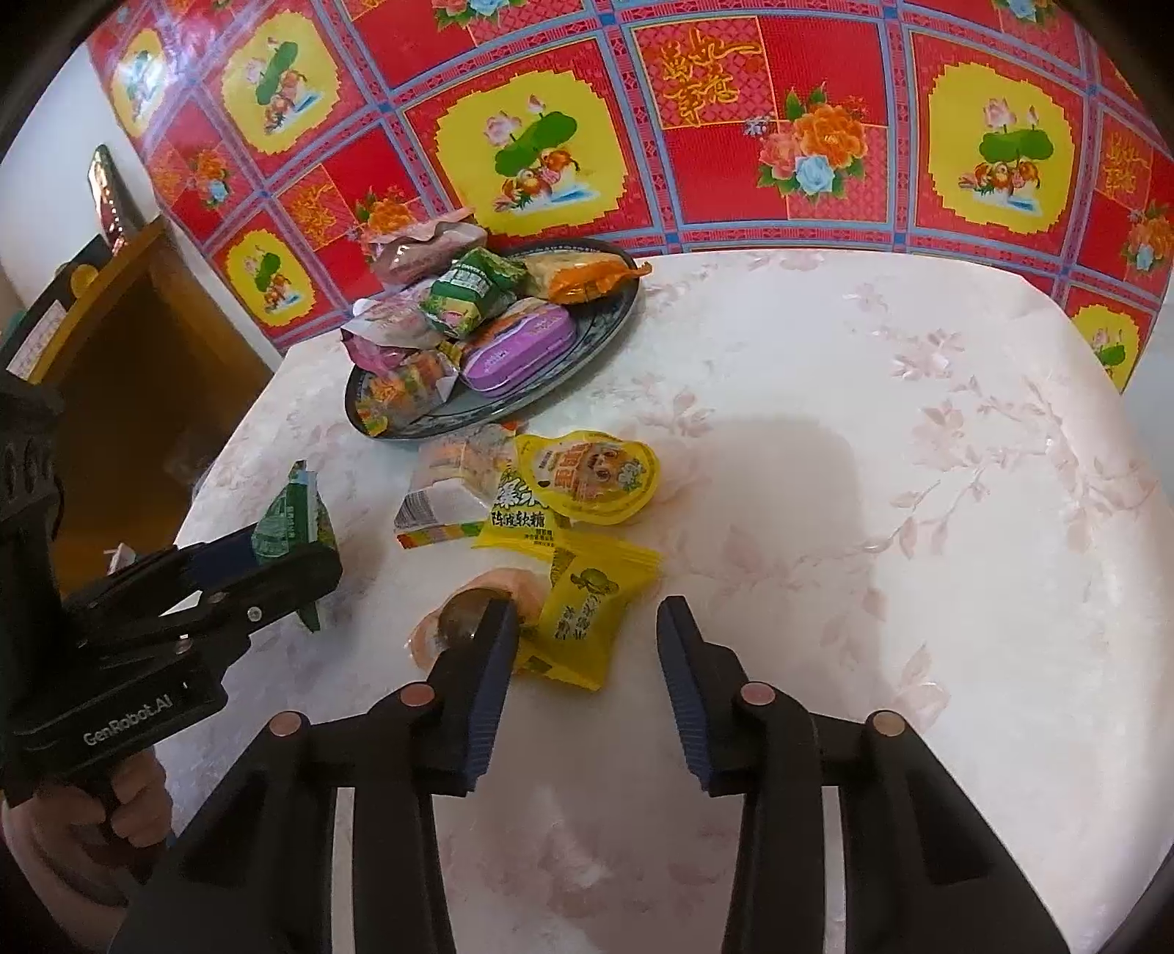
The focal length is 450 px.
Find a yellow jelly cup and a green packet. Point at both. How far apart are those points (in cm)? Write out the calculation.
Yellow jelly cup: at (588, 478), depth: about 14.2 cm
Green packet: at (294, 514), depth: about 13.2 cm
Offset in the image plane: about 10.2 cm
Depth offset = 14.2 - 13.2 = 1.0 cm
Distance = sqrt(offset in the image plane^2 + depth offset^2) = sqrt(10.2^2 + 1.0^2) = 10.2 cm
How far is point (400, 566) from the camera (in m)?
0.169
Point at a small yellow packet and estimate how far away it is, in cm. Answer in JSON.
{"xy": [588, 602], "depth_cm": 12.0}
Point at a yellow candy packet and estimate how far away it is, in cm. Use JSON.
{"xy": [522, 525], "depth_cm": 14.5}
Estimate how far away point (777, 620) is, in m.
0.116
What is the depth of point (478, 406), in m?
0.200
